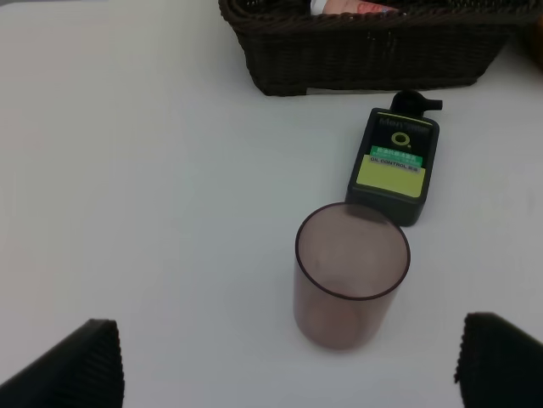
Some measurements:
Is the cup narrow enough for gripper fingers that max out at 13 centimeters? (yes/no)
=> Yes
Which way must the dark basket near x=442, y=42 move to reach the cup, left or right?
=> Left
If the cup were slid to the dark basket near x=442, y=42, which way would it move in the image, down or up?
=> Up
